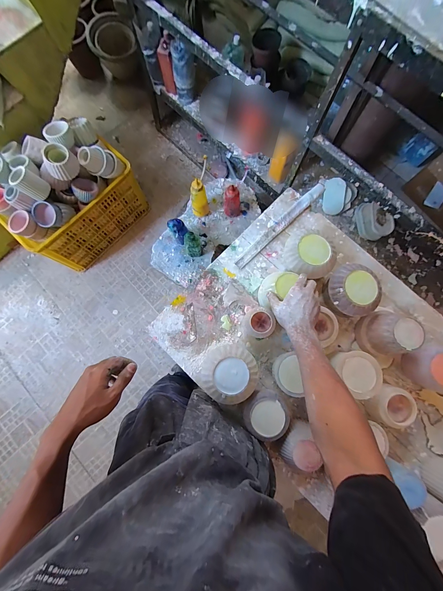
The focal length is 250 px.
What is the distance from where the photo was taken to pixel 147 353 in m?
1.364

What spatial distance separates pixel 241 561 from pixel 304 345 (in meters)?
0.308

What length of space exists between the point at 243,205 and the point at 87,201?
2.338ft

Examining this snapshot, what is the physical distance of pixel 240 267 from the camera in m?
0.694

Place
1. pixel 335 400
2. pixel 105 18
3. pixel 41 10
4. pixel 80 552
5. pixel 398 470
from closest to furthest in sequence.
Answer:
1. pixel 80 552
2. pixel 335 400
3. pixel 398 470
4. pixel 41 10
5. pixel 105 18

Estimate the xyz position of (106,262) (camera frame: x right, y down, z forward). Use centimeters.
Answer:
(-68.2, -19.3, 146.0)

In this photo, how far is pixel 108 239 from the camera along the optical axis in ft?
4.645

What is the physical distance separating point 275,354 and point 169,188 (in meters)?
1.328

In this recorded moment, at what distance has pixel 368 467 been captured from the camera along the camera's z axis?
306mm

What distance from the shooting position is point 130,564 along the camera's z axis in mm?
200

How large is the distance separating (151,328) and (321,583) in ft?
1.810

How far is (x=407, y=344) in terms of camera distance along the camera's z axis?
0.539 meters

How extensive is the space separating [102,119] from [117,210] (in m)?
0.814

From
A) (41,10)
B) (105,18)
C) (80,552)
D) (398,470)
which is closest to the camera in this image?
(80,552)

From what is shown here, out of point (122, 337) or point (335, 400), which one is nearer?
point (335, 400)

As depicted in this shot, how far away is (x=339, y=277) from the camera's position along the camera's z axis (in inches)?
23.30

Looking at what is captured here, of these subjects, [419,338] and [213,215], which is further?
[213,215]

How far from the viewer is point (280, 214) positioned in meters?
0.715

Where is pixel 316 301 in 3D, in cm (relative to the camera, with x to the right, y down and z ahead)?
(19.8, 1.2, 51.2)

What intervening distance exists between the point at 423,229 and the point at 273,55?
1.243 meters

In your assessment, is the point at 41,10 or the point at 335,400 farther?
the point at 41,10

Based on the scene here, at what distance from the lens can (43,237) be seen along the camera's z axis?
1104 mm

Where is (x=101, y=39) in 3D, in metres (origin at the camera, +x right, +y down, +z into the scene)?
(-0.781, -1.664, 1.605)
